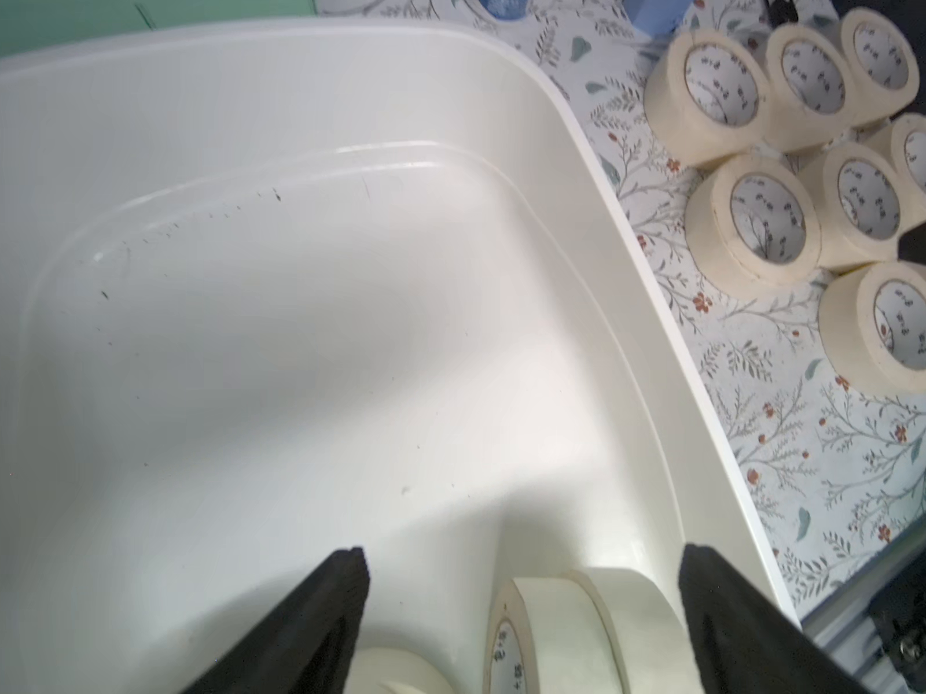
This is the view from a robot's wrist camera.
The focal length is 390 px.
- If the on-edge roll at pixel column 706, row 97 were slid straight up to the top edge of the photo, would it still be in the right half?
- Yes.
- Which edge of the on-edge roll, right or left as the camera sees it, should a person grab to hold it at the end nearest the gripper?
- Left.
